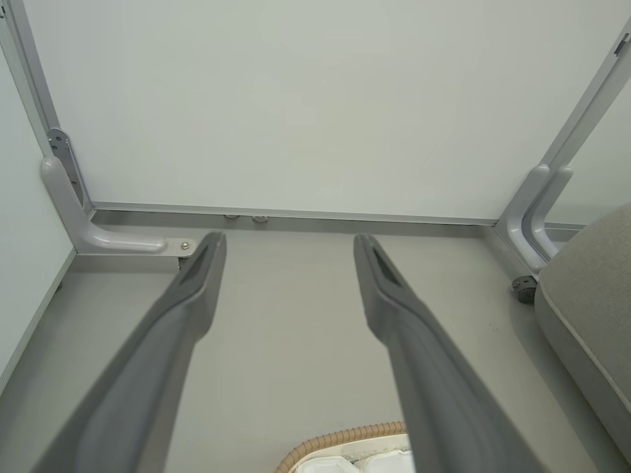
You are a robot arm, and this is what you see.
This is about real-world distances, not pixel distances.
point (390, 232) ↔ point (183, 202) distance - 504 mm.
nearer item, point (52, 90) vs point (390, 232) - Point (52, 90).
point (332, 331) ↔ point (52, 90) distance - 628 mm.
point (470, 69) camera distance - 559 mm.
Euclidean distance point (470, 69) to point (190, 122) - 489 mm.
